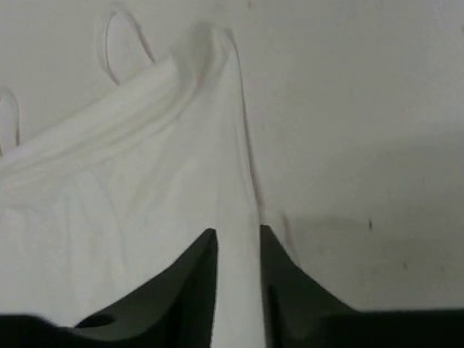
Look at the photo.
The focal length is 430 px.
1. In gripper-forward terms, how far away is the white garment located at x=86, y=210 from the tips? Answer in a sentence.
In the gripper's forward direction, the gap from the tips to the white garment measures 94 millimeters.
2. L/R offset to the white garment from the tips? Answer in a sentence.
Compared with the fingertips, the white garment sits off to the side by 108 millimeters to the left.
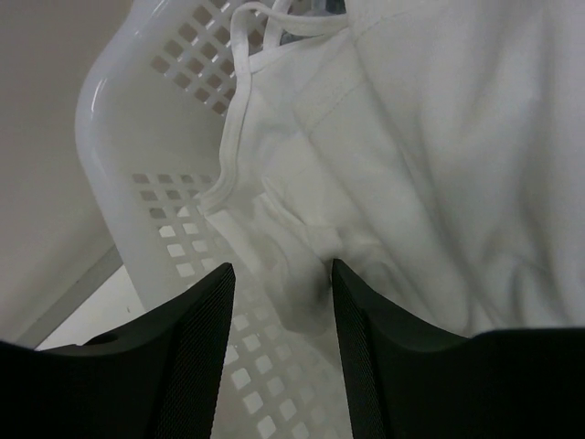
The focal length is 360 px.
3. L/R offset to the white garment located at x=427, y=165 from the tips? Answer in a sentence.
Compared with the fingertips, the white garment located at x=427, y=165 sits off to the side by 45 millimeters to the right.
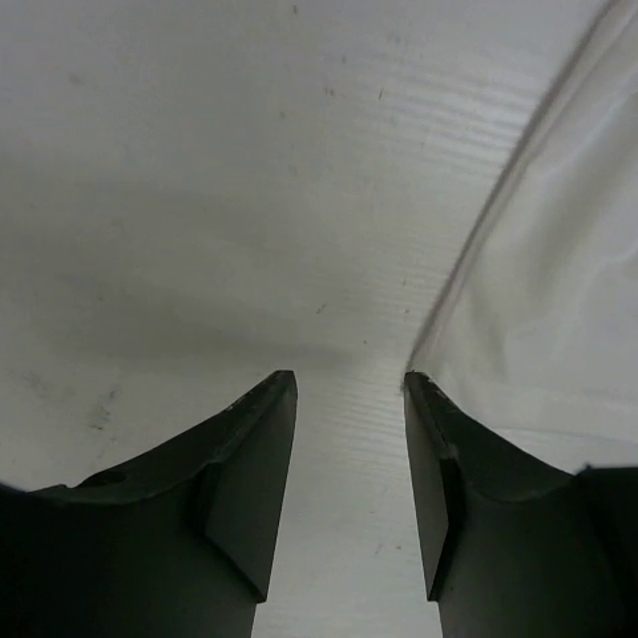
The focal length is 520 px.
4. L/R offset to the white garment located at x=614, y=326 from the tips? Answer in a sentence.
Compared with the fingertips, the white garment located at x=614, y=326 sits off to the side by 98 millimeters to the right.
